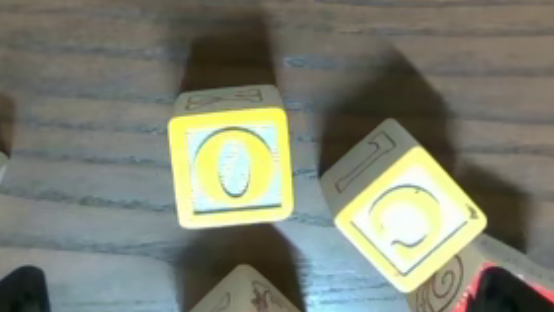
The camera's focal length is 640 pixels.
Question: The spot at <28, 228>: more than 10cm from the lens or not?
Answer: Yes

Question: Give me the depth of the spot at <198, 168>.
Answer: 16.1cm

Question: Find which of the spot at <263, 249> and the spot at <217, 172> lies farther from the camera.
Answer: The spot at <263, 249>

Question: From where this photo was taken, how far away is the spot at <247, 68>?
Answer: 18.4cm

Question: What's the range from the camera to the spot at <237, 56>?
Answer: 18.3cm

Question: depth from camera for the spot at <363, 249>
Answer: 17.1cm

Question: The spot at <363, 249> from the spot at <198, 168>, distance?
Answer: 4.8cm

